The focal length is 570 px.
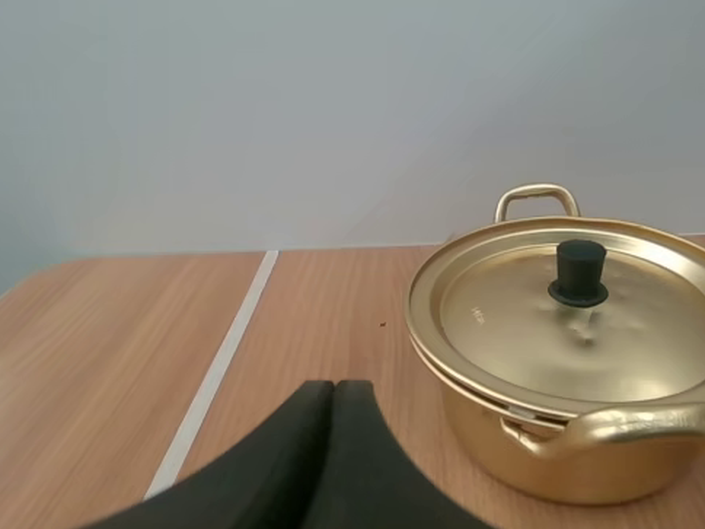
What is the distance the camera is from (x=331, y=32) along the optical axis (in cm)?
40.6

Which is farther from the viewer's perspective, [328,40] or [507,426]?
[328,40]

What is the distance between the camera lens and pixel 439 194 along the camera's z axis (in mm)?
465

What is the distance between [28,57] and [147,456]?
0.322 metres

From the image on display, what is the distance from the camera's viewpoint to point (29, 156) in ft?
1.614

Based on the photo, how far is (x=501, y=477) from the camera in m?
0.260

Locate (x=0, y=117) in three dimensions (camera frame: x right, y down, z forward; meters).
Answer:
(-0.282, -0.119, 0.475)

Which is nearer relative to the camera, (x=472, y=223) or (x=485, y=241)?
(x=485, y=241)

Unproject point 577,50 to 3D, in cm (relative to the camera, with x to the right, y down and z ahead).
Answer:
(16.0, -15.3, 38.9)

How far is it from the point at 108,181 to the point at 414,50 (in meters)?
0.280

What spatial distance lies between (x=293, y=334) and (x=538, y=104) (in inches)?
9.72

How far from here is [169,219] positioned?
1.672 feet

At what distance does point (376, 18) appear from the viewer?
1.301 feet

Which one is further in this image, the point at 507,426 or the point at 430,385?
the point at 430,385

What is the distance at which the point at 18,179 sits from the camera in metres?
0.506

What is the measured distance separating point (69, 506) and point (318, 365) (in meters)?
0.151

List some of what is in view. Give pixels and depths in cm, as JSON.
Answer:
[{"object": "pot", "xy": [583, 418], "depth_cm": 20.0}]

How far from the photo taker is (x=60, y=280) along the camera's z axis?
50.6 cm
